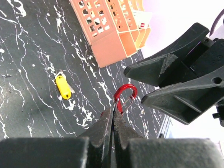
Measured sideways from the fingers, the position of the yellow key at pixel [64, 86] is 98 millimeters left.
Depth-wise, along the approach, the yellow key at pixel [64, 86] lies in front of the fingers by 117 millimeters.
